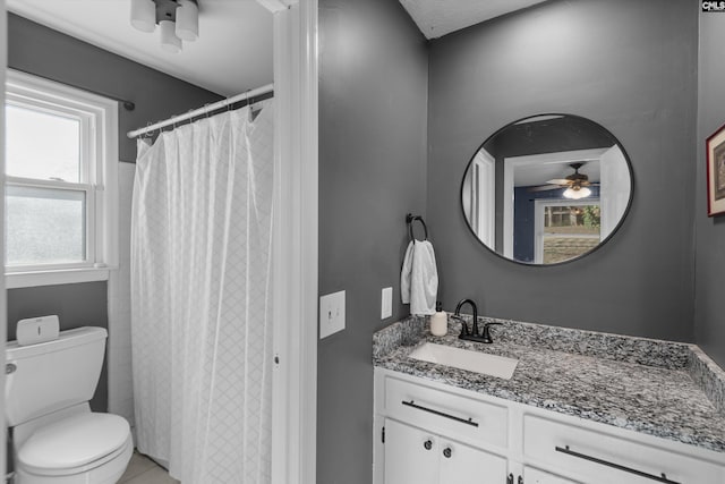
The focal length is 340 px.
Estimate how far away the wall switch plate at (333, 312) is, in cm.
115.9
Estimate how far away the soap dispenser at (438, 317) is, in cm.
169.3
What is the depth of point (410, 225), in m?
1.678
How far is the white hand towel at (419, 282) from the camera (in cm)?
162.2
